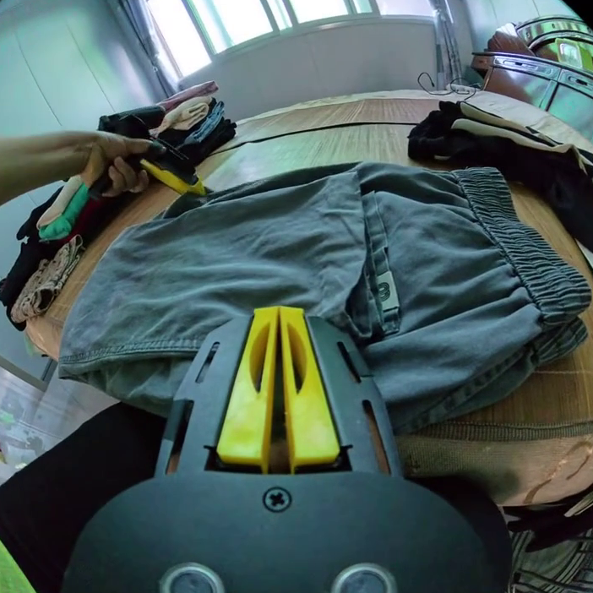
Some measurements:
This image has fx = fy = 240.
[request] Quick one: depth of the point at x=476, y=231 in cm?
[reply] 16.1 centimetres
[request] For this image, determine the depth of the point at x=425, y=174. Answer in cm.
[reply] 22.4 centimetres
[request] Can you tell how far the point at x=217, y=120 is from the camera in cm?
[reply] 84.5 centimetres
